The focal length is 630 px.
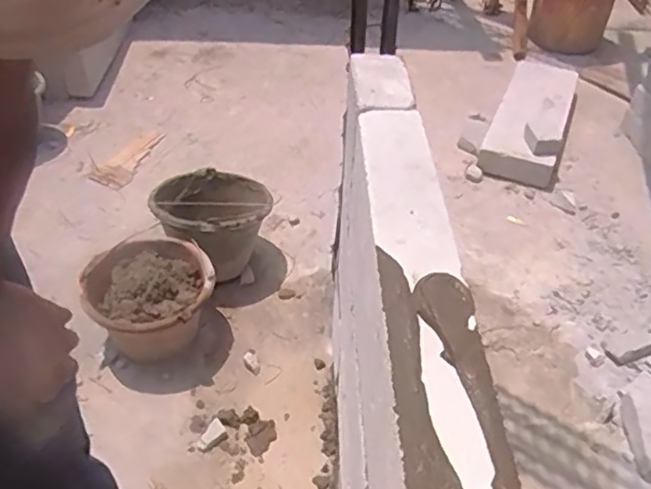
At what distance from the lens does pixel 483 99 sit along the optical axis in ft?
6.305

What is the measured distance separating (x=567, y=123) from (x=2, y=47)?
1.758 m

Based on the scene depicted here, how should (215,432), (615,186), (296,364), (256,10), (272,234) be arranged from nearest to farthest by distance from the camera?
(215,432) < (296,364) < (272,234) < (615,186) < (256,10)

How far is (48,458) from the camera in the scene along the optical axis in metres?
0.789

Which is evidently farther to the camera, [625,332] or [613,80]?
[613,80]

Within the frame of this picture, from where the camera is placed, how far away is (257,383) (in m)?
1.173

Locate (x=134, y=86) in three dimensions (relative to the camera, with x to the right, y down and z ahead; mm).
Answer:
(-577, -478, 1897)

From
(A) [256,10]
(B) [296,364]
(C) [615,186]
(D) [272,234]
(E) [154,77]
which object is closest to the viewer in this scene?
(B) [296,364]

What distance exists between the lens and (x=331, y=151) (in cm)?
169.9

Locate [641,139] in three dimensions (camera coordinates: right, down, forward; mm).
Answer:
(890, -296, 1768)

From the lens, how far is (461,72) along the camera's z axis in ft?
6.768

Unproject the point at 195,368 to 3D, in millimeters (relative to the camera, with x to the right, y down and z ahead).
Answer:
(-247, 235, 1191)

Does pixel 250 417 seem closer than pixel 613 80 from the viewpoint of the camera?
Yes

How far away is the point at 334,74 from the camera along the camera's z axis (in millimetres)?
2024

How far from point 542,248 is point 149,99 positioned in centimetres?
119.2

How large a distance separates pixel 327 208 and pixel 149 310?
58.8 centimetres

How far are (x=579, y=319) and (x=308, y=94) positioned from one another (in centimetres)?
106.5

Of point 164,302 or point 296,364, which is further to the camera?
point 296,364

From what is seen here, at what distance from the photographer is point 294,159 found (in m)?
1.697

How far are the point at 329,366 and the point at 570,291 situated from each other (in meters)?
0.568

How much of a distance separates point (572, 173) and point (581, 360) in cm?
65.7

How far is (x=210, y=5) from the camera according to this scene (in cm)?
238.3

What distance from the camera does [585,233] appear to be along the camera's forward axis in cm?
150.9
